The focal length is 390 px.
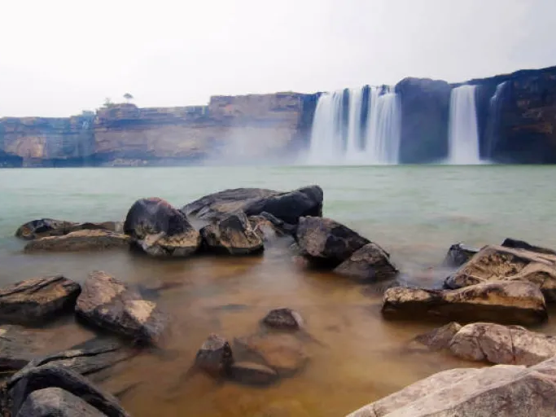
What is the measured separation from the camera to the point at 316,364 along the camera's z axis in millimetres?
2799

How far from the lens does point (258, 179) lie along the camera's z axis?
28.3 meters

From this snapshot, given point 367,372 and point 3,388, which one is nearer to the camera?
point 3,388

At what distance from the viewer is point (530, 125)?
4020 centimetres

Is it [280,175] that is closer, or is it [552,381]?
[552,381]

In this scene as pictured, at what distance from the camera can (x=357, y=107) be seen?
43.4 meters

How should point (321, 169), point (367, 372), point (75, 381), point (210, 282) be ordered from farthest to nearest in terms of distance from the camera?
1. point (321, 169)
2. point (210, 282)
3. point (367, 372)
4. point (75, 381)

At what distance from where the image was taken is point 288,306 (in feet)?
12.9

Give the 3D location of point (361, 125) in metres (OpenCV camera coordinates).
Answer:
(9.44, -9.29, 44.19)

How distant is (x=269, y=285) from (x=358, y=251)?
129 cm

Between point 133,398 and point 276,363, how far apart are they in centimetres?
94

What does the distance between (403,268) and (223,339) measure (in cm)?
326

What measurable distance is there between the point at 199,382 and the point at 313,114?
2006 inches

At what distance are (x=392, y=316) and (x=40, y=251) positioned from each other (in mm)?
5669

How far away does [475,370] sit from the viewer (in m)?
1.75

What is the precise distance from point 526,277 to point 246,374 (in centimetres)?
299

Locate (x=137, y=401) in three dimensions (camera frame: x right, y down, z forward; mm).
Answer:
(-852, 1171, 2414)

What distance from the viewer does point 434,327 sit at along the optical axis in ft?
11.0

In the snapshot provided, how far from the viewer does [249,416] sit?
7.30 feet

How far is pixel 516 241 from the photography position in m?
5.23

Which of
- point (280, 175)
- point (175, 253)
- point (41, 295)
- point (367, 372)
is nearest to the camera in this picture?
point (367, 372)

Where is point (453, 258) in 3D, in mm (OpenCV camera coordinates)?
(2418, 691, 5396)

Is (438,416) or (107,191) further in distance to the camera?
(107,191)
